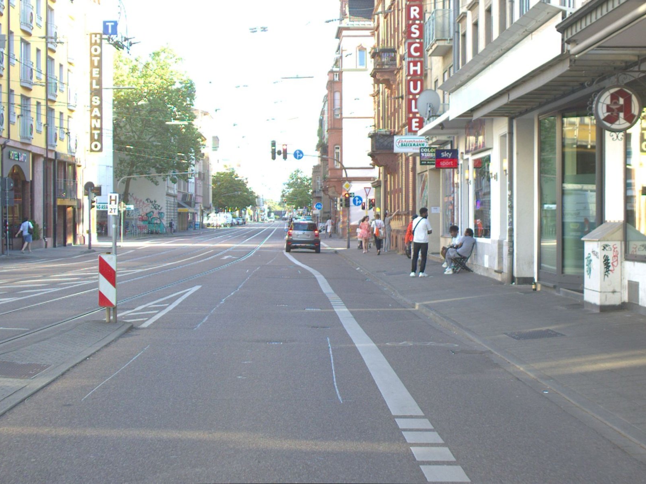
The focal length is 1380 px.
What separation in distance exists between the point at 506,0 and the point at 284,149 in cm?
4507

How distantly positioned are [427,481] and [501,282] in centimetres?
2330

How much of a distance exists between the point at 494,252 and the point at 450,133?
6.26 metres

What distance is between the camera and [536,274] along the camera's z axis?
3037cm

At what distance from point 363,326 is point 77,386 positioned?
8770mm

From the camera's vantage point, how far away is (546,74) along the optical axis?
70.3ft

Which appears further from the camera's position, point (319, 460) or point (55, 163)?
point (55, 163)

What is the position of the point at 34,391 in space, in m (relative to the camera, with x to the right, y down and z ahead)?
(-2.49, 1.29, 11.91)

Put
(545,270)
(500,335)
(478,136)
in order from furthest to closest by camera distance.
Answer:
(478,136), (545,270), (500,335)

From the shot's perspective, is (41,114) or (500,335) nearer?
(500,335)

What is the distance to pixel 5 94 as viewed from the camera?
6081cm

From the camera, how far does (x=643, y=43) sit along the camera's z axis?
57.3 ft

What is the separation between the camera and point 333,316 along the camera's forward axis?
22.8m

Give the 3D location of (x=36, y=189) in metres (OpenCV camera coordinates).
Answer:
(-14.45, -2.64, 69.45)

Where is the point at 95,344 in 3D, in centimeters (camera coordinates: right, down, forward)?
(-272, 122, 1651)

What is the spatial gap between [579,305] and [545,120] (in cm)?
865

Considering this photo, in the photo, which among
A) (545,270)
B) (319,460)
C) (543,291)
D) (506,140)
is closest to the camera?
(319,460)

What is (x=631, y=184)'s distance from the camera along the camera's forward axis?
20.7 metres

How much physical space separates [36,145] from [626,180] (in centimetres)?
5031

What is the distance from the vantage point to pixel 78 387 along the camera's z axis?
12.3 m

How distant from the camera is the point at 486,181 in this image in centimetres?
3738

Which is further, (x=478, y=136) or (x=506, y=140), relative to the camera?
(x=478, y=136)

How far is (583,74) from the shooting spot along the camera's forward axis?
2166 cm
